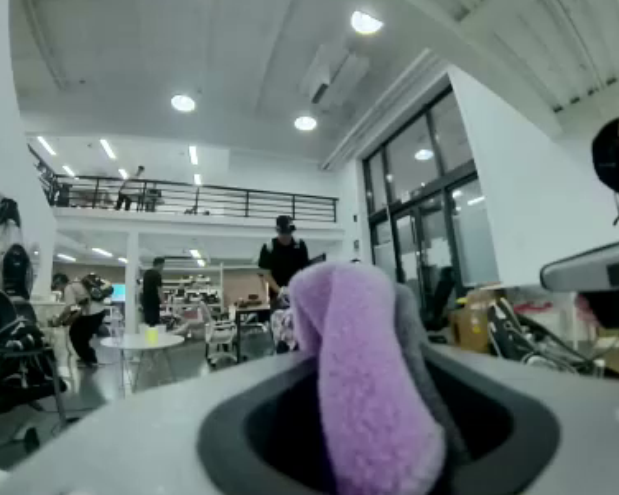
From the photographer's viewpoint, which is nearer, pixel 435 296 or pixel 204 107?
pixel 435 296

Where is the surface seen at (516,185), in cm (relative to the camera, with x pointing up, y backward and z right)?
(77.8, -241.0, 261.1)

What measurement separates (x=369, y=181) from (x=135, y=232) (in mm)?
5810

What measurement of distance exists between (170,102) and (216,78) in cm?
151.4

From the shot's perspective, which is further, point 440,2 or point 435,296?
point 435,296

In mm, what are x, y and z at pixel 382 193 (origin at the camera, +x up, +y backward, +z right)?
(1330, -5758, 1764)

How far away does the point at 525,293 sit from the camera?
2199 mm

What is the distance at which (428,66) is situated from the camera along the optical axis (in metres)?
3.446

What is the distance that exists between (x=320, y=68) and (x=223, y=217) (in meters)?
3.953

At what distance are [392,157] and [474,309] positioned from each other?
13.684 ft

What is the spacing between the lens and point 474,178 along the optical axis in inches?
132.08

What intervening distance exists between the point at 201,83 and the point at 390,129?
465.3cm

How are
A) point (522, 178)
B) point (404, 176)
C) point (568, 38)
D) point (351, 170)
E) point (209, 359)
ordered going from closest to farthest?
point (568, 38)
point (522, 178)
point (209, 359)
point (404, 176)
point (351, 170)

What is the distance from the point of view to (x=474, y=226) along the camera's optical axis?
134.61 inches

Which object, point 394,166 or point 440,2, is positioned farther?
point 394,166

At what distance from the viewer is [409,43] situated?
3810mm

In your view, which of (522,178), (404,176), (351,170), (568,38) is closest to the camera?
(568,38)

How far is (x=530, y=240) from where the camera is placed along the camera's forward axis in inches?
89.81

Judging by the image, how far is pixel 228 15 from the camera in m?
3.592

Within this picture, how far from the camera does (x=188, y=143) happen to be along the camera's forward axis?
21.156ft

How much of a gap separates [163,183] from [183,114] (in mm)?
2006

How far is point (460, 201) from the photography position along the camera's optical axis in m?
3.683

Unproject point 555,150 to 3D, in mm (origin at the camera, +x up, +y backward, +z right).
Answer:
(1117, -1867, 2827)
